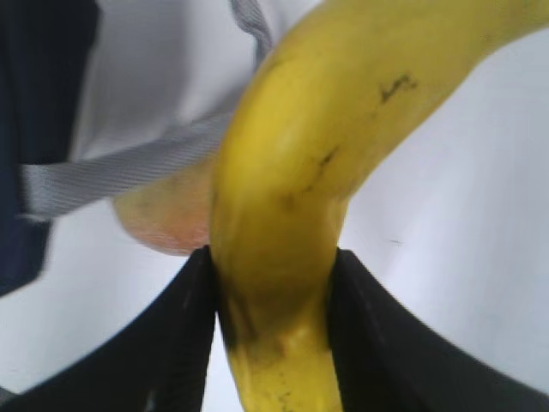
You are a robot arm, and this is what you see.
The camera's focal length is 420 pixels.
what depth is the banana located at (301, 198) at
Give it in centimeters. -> 9.0
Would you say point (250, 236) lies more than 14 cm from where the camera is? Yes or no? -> No
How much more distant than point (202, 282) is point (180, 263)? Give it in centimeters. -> 19.1
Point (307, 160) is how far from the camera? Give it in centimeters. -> 8.7
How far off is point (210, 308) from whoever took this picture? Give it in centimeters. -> 10.5
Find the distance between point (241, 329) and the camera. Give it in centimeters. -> 10.7
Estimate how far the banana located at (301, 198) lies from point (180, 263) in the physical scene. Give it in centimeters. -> 21.7
